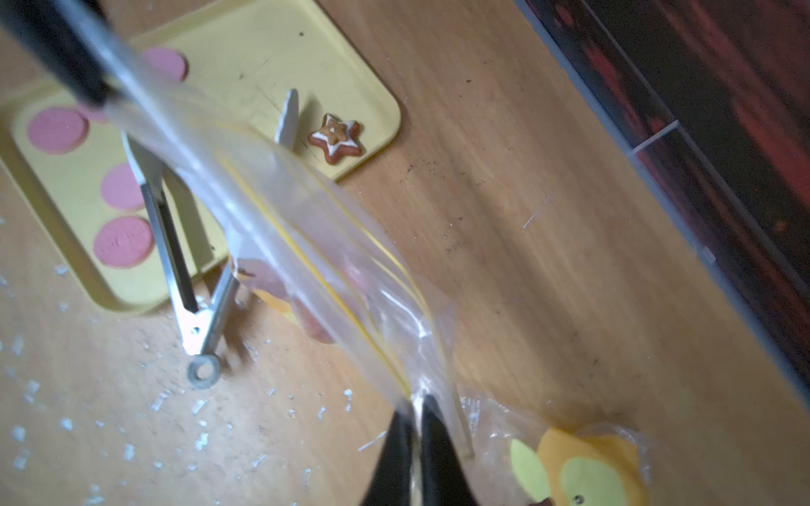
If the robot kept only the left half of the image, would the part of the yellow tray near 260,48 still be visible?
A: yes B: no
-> A
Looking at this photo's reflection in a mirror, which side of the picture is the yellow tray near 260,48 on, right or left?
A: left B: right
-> B
